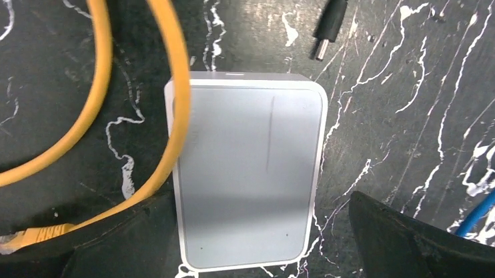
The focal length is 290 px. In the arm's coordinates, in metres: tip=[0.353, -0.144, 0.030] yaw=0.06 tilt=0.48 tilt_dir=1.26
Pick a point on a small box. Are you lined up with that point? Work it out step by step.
Small box: pixel (249, 173)
Going straight down, the gripper lands at: (262, 197)
Offset right in the picture ~ -0.007 m
Offset up in the picture ~ 0.017 m
Picture right, in the arm's axes = (cos(yaw), sin(yaw)) = (cos(0.06), sin(0.06)) = (0.998, 0.060)
Picture up, in the arm's axes = (-sin(yaw), cos(yaw)) = (-0.060, 0.998)
Move = offset right * picture right + offset up * picture up = -0.007 * (0.998, 0.060) + 0.017 * (-0.060, 0.998) = (-0.008, 0.017) m
Goal = tip + move = (0.353, -0.144) + (-0.008, 0.017) = (0.345, -0.127) m
Length of the move = sqrt((-0.008)**2 + 0.017**2) = 0.019 m
Lined up (within 0.02 m)? 0.019 < 0.02, so yes
